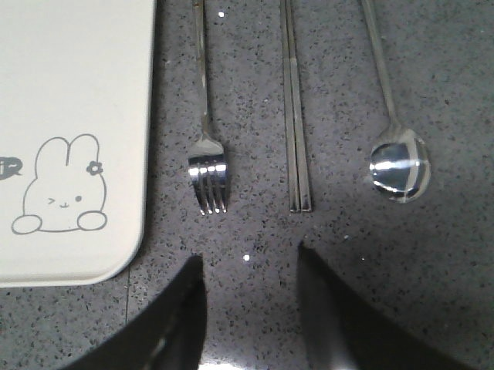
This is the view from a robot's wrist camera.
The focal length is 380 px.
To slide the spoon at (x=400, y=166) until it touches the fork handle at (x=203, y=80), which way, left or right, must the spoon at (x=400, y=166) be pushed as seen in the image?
Left.
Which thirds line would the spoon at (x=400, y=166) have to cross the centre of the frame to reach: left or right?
Left.
